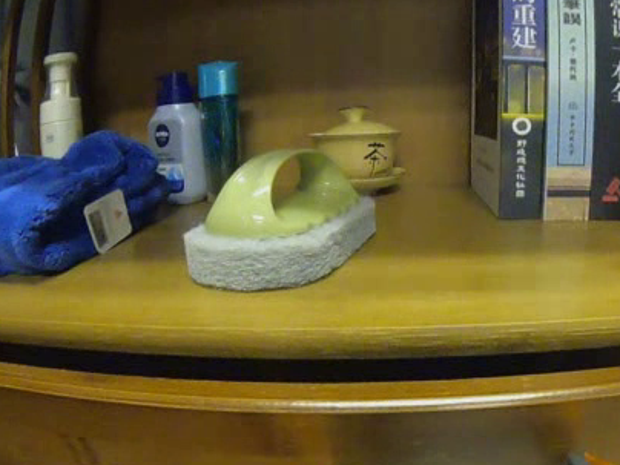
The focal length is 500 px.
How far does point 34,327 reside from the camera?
8.15 inches

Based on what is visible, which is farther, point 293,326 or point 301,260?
point 301,260

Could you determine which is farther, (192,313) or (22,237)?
(22,237)

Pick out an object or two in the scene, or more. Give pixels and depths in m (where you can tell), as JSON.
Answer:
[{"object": "countertop", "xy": [438, 292], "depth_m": 0.206}, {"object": "blue towel", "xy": [23, 215], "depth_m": 0.258}, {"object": "drawer", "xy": [338, 438]}]

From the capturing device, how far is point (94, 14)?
535 millimetres

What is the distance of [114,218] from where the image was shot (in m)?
0.349

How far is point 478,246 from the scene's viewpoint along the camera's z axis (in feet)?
0.894

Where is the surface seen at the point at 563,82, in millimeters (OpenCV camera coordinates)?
(167, -125, 302)

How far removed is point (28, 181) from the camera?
0.995 ft

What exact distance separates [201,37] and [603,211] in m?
0.472

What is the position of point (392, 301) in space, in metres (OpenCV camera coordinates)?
(0.033, 0.032, 0.200)

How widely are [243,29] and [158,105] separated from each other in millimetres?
140

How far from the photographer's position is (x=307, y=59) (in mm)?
523

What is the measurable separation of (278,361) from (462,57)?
441 millimetres

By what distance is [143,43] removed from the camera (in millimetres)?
549

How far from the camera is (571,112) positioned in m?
0.306

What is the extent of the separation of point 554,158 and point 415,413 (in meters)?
0.269
